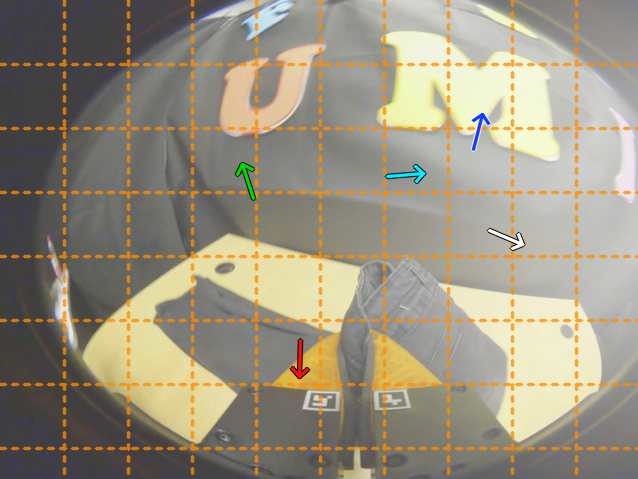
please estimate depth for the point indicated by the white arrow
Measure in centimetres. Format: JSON {"value_cm": 30.2}
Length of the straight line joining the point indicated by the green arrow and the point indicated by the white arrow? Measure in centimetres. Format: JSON {"value_cm": 75.2}
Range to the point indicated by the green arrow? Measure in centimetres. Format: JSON {"value_cm": 55.5}
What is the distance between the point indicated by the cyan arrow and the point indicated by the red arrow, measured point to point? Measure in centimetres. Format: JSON {"value_cm": 41.2}
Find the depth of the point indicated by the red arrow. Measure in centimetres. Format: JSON {"value_cm": 7.6}
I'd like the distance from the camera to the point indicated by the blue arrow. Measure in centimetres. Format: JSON {"value_cm": 24.6}
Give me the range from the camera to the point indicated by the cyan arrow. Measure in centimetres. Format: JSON {"value_cm": 35.9}
